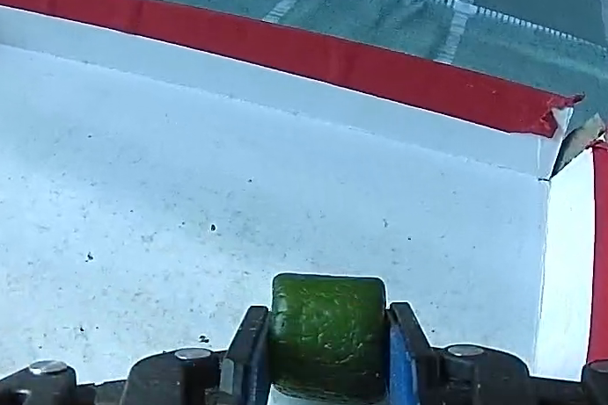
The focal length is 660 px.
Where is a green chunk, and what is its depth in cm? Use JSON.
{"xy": [326, 343], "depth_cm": 12.7}
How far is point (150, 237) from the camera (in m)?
0.199
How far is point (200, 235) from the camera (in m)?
0.203
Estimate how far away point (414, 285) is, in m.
0.197
